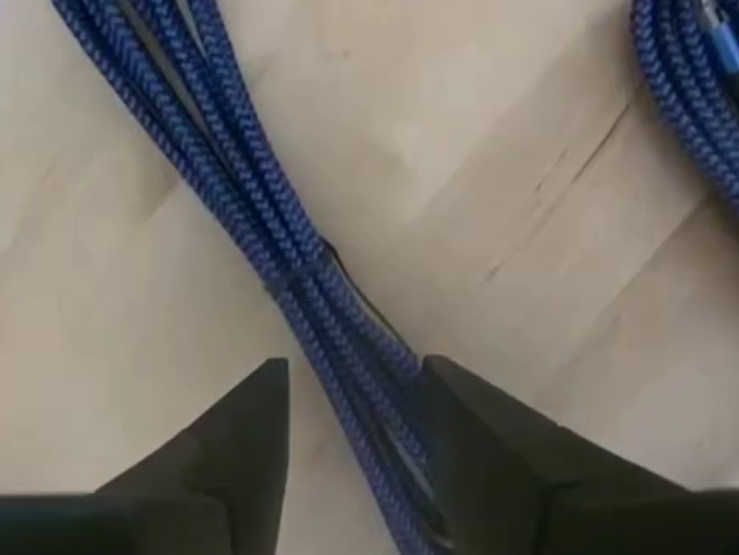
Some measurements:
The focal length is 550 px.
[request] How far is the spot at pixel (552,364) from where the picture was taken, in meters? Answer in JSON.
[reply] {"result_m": 0.132}
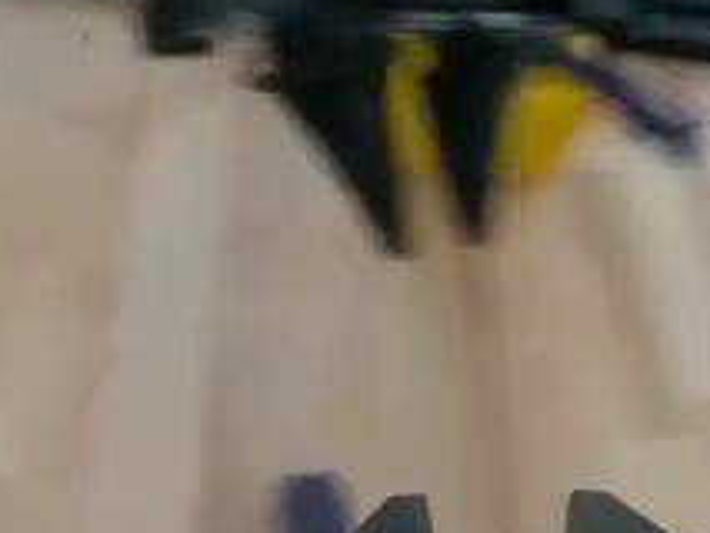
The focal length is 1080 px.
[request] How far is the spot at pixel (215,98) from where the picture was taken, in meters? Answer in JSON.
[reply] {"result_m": 0.648}
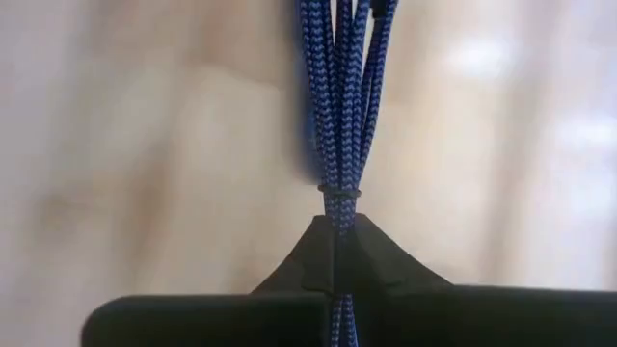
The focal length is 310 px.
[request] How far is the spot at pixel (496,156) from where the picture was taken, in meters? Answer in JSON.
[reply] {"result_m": 0.251}
